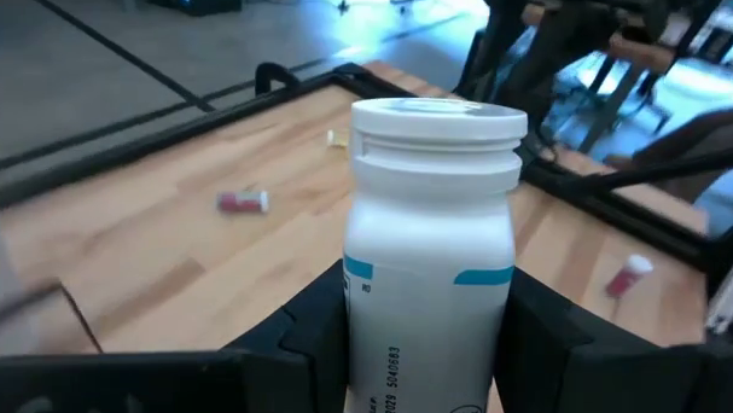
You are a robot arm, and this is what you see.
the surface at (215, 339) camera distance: 38 cm
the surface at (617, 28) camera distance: 31 cm
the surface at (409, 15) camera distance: 404 cm
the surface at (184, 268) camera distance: 43 cm
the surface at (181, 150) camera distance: 59 cm
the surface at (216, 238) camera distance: 47 cm
